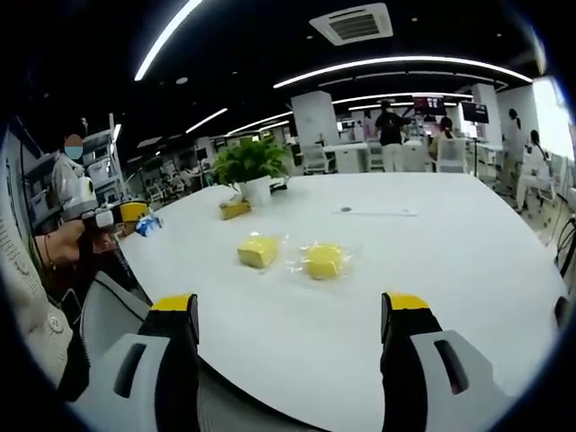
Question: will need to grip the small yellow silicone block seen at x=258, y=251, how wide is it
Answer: roughly 10.0 cm

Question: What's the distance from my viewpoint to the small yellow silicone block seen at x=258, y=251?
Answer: Estimated at 42.9 cm.

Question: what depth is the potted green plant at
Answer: Roughly 77.4 cm.

